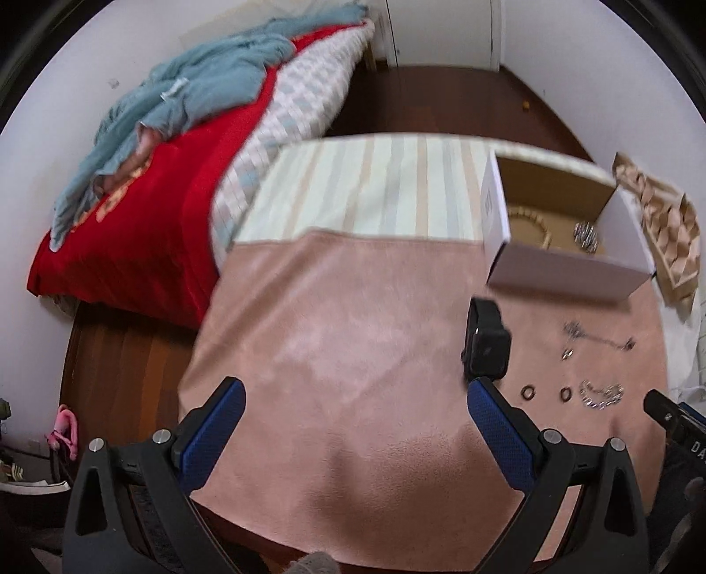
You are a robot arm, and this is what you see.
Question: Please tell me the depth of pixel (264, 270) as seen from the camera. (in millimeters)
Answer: It's about 288 mm away.

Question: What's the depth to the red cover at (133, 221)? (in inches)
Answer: Its depth is about 13.4 in.

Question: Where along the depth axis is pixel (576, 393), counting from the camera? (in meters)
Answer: The depth is 0.177 m.

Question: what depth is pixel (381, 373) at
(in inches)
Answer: 8.8 in or so.

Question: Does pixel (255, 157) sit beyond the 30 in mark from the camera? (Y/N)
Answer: N

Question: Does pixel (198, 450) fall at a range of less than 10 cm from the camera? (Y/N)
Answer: Y

